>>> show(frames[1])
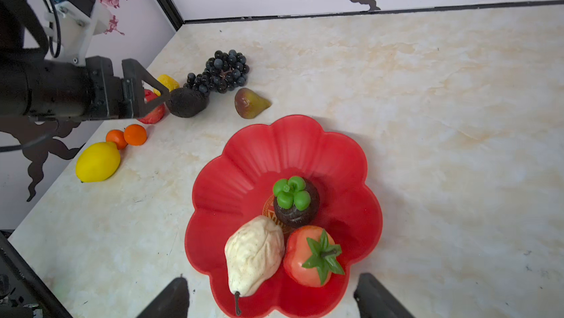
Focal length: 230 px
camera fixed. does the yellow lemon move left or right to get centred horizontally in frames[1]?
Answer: right
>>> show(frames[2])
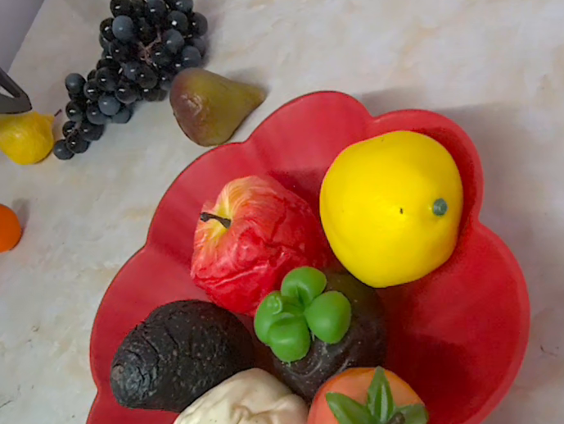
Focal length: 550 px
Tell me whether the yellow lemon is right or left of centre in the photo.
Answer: right
